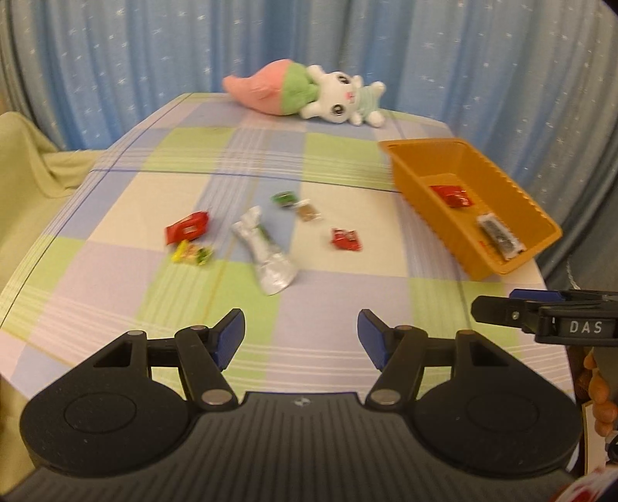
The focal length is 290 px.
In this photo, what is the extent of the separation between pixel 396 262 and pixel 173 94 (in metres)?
0.888

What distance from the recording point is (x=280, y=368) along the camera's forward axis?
0.247 m

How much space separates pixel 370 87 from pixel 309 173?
1.031 ft

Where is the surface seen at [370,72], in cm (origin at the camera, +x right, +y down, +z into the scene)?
(20.9, -52.5, 74.8)

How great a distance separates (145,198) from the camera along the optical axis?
40.1 cm

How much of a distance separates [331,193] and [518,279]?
1.030 feet

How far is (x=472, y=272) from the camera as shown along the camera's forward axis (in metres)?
0.322

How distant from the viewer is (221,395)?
0.061 metres

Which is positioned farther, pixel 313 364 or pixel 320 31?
pixel 320 31

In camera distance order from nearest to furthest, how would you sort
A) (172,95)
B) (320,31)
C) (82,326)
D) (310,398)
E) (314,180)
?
(310,398), (82,326), (314,180), (320,31), (172,95)

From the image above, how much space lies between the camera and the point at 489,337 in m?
0.271

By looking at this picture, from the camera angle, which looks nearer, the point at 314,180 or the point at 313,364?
the point at 313,364

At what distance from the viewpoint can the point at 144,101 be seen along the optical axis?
2.709 ft

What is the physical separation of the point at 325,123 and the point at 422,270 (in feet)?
1.367

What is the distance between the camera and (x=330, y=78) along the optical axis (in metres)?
0.550

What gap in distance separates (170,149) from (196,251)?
297 millimetres

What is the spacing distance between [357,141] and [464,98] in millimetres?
531

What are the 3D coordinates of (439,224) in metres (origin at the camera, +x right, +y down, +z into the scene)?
(0.186, -0.027, 0.359)

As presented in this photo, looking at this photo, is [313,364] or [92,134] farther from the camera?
[92,134]

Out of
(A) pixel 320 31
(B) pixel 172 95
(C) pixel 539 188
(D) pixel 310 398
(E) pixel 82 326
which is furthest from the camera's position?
(C) pixel 539 188

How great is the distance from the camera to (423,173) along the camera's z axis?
47.2cm

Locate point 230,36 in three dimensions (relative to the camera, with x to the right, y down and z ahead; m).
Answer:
(-0.210, -0.607, 0.665)

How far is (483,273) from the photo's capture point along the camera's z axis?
0.996ft
